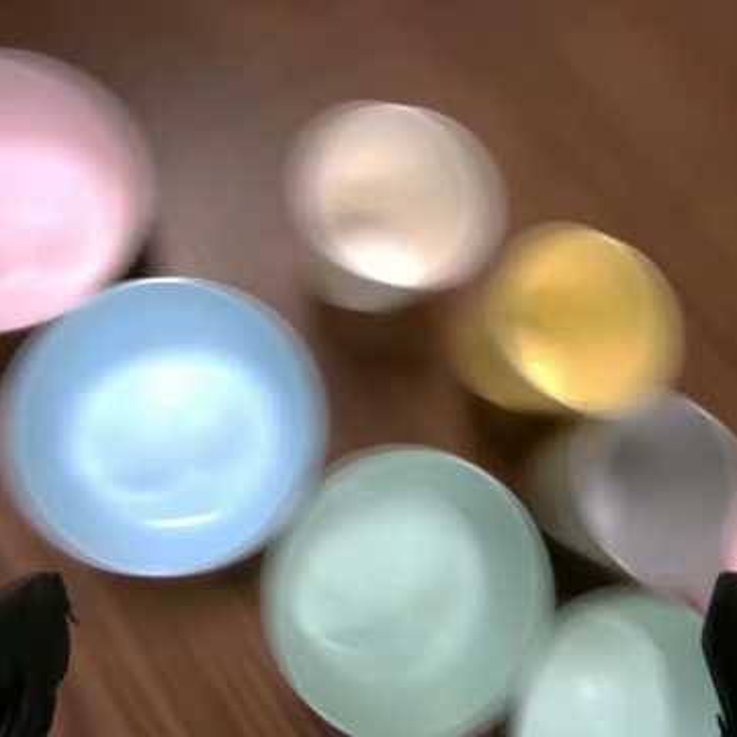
Query: How would the fingertips need to move, in millimeters along the camera axes x right, y up, z forward, to reach the pale green cup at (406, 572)? Give x, y, z.
Result: (7, -64, 227)
